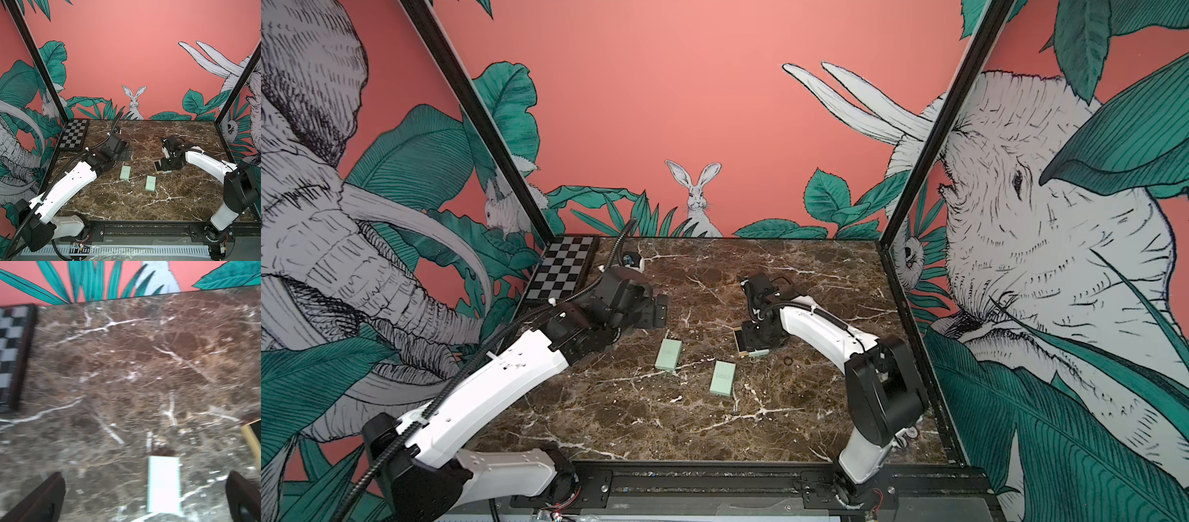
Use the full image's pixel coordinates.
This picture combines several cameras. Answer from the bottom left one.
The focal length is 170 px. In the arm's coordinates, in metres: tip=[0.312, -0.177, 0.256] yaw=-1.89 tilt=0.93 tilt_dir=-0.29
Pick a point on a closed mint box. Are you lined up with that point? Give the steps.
Closed mint box: at (163, 483)
Going straight down, the gripper lands at: (148, 476)
Gap right in the image ≈ 0.027 m
Gap up in the image ≈ -0.010 m
Image right, in the arm's axes = (cos(yaw), sin(yaw)) = (cos(-1.89), sin(-1.89)) = (-0.314, -0.949)
Image up, in the arm's axes = (-sin(yaw), cos(yaw)) = (0.949, -0.314)
Move = gap right × image right + gap up × image up = 0.027 × (-0.314, -0.949) + (-0.010) × (0.949, -0.314) = (-0.018, -0.022) m
Target = tip + move = (0.312, -0.177) + (-0.018, -0.022) = (0.294, -0.199) m
Length of the move = √((-0.018)² + (-0.022)²) = 0.028 m
Lined up (within 0.02 m)? 0.028 ≥ 0.02, so no
